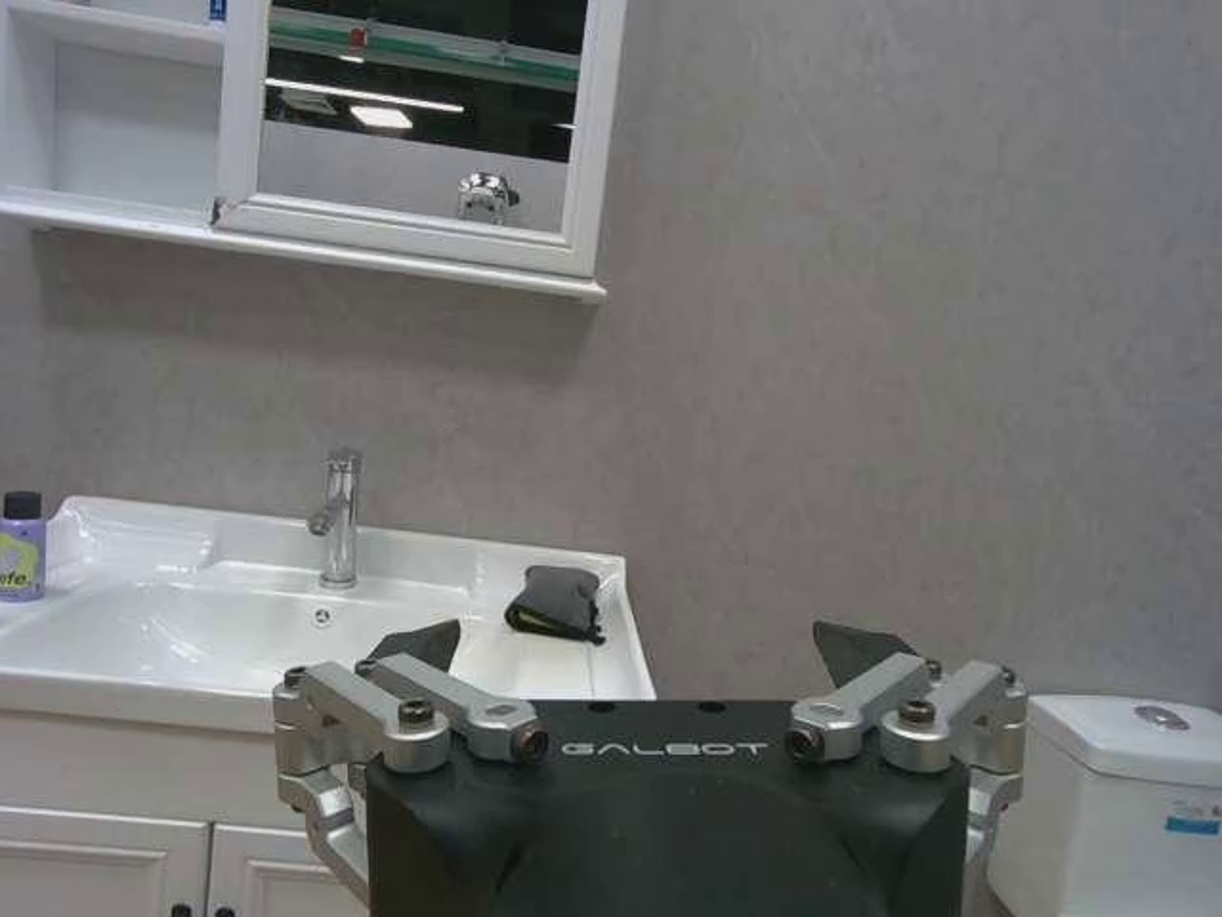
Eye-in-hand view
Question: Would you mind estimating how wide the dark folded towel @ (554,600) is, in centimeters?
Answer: 10.8 cm.

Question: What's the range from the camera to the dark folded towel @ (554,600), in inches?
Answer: 38.0 in.

